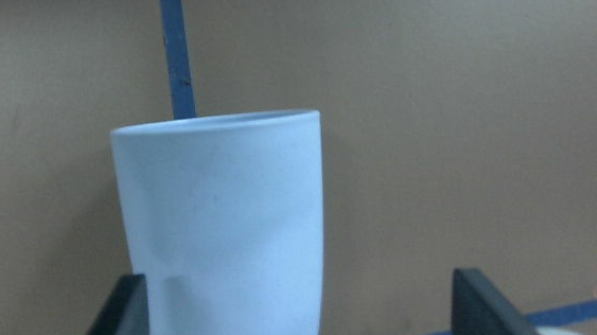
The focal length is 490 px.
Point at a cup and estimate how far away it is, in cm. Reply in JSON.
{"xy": [221, 191], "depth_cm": 15.3}
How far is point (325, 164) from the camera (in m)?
0.233
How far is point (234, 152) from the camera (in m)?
0.154
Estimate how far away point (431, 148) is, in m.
0.241
